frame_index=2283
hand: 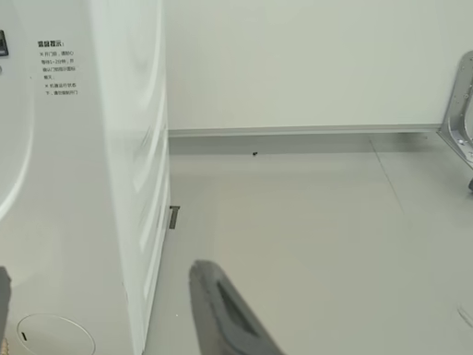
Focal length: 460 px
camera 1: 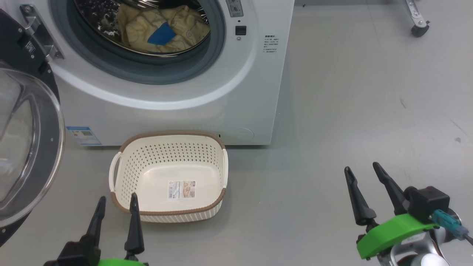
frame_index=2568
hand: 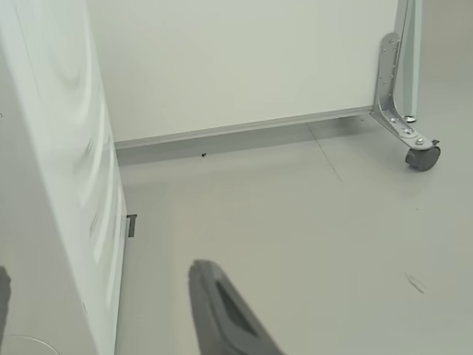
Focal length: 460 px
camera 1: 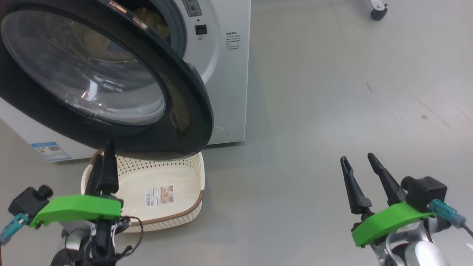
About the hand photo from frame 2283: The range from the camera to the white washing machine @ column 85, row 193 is 429 millimetres.
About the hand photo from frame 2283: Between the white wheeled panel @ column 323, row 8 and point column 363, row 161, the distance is 360 millimetres.
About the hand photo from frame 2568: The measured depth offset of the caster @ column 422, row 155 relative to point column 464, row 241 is 183 millimetres.
